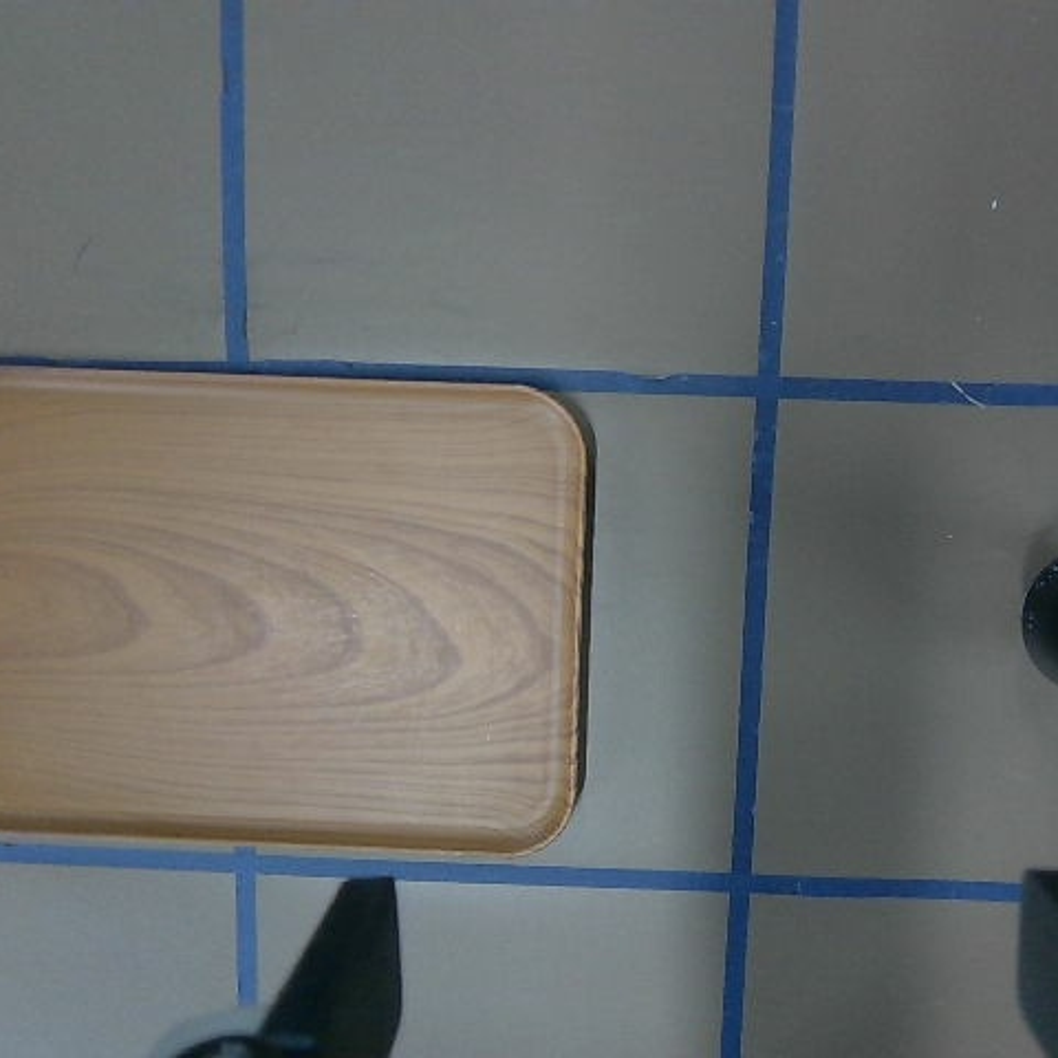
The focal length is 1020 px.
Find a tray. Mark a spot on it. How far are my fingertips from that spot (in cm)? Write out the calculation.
Where the fingertips would meet: pixel (702, 899), depth ≈ 16.0 cm
Tray: pixel (232, 607), depth ≈ 48.9 cm
Ahead = object depth - fingertip depth = 48.9 - 16.0 = 32.9 cm
Right of the fingertips ≈ -19.9 cm
Down from the fingertips ≈ -2.2 cm
Total distance = √(ahead² + right² + down²) = √(32.9² + (-19.9)² + (-2.2)²) = 38.5 cm
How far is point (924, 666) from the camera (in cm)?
48.9
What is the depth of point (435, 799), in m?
0.499
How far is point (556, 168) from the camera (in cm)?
46.2
